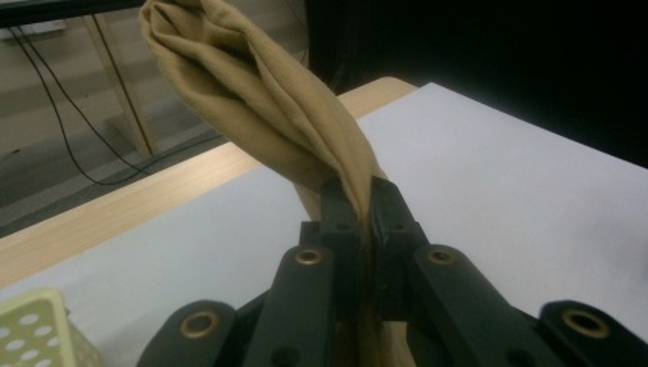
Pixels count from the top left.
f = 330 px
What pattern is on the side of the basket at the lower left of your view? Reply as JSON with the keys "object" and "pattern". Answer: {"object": "basket", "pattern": "round holes"}
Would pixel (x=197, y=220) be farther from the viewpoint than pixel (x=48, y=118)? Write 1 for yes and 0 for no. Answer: 0
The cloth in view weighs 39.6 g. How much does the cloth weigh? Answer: The cloth weighs 39.6 g.
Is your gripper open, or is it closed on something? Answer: Your gripper is closed on a piece of fabric.
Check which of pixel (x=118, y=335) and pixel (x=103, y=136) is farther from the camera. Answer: Pixel (x=103, y=136).
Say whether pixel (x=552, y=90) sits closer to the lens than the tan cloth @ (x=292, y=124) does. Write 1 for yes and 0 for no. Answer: 0
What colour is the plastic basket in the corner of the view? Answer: Pale yellow-green
